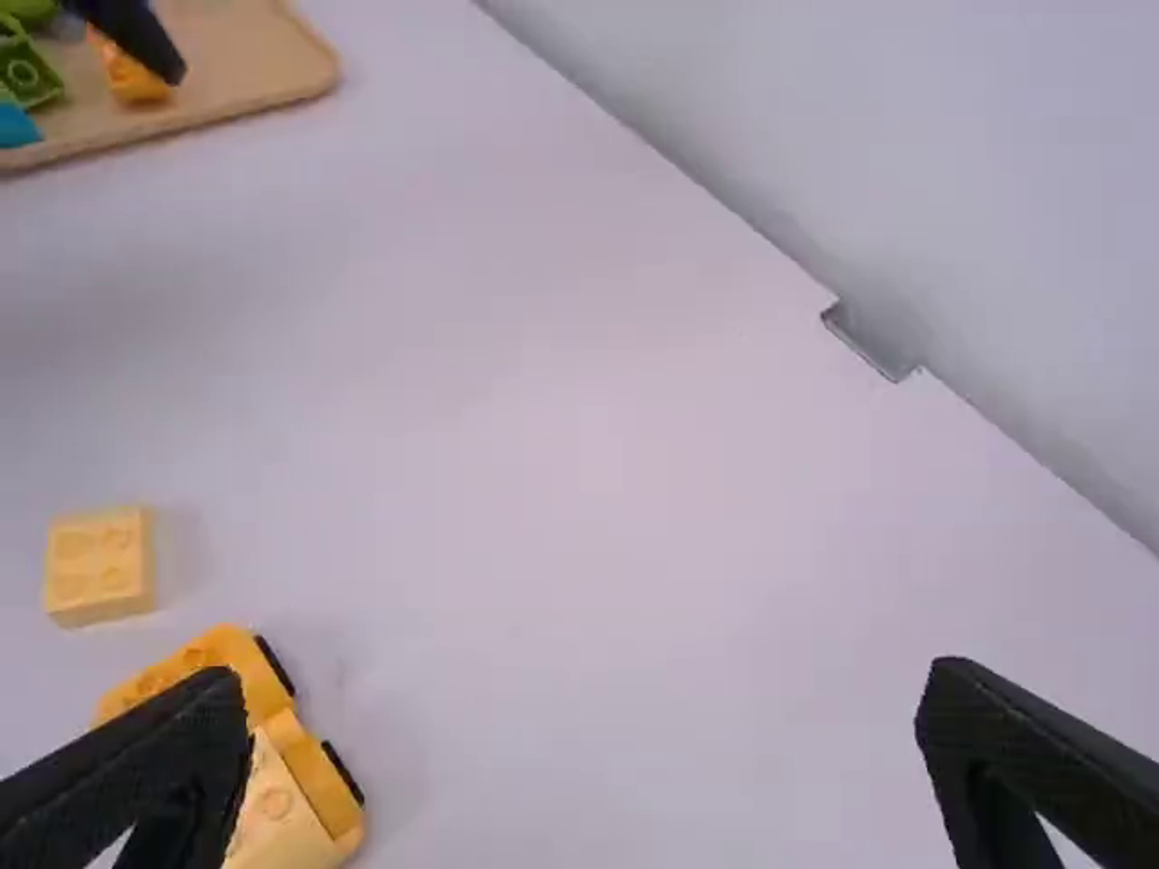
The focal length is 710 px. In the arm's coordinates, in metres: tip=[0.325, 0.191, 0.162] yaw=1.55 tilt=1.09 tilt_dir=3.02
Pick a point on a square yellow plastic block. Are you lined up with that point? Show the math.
Square yellow plastic block: at (98, 574)
Spot straight below the gripper: (484, 858)
Gap right in the image ≈ -0.155 m
Gap up in the image ≈ 0.088 m
Image right, in the arm's axes = (cos(yaw), sin(yaw)) = (cos(1.55), sin(1.55)) = (0.021, 1.000)
Image up, in the arm's axes = (-sin(yaw), cos(yaw)) = (-1.000, 0.021)
Move = gap right * image right + gap up * image up = -0.155 * (0.021, 1.000) + 0.088 * (-1.000, 0.021) = (-0.091, -0.153) m
Target = tip + move = (0.325, 0.191) + (-0.091, -0.153) = (0.234, 0.038) m
Distance to move = sqrt((-0.091)^2 + (-0.153)^2) = 0.178 m
Lined up (within 0.02 m)? 0.178 >= 0.02, so no
